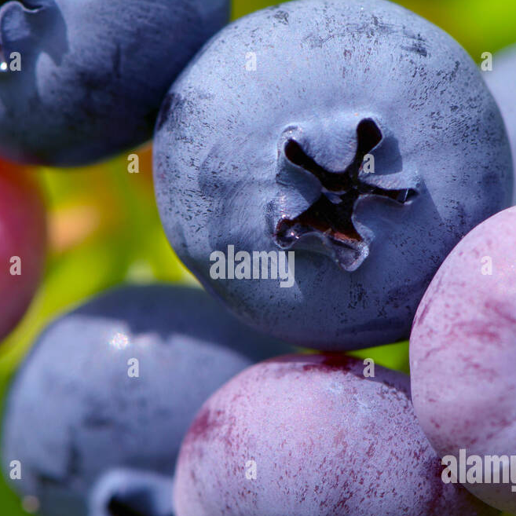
In the real world, how wide is the blueberry at (327, 166) (millimeters)? Number only.
Answer:
15
From the camera, how far is the star-shaped calyx at (332, 198) (millimeters)? Number only.
Answer:
58
